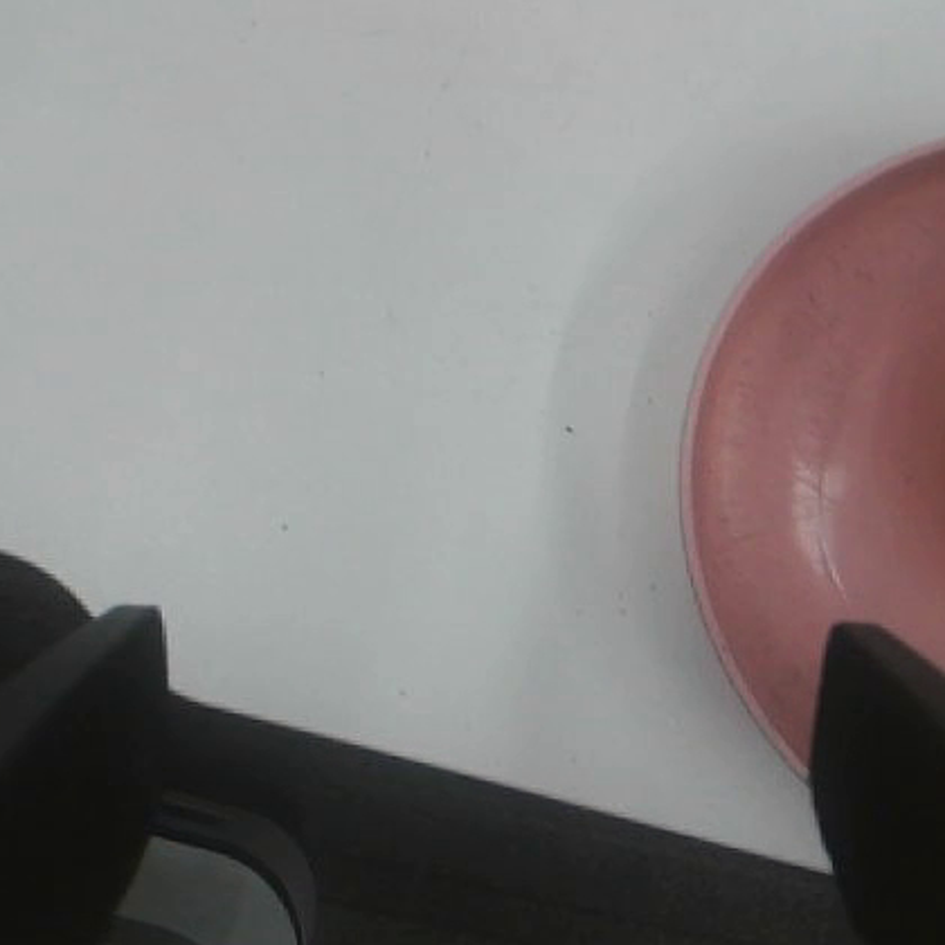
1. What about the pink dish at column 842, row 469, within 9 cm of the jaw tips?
no
